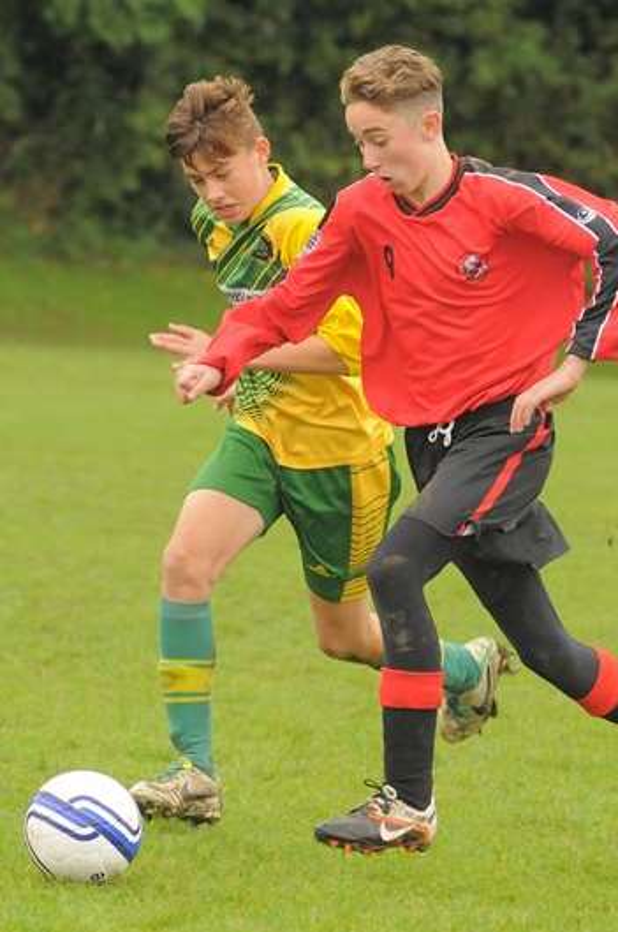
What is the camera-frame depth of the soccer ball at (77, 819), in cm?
1015.6
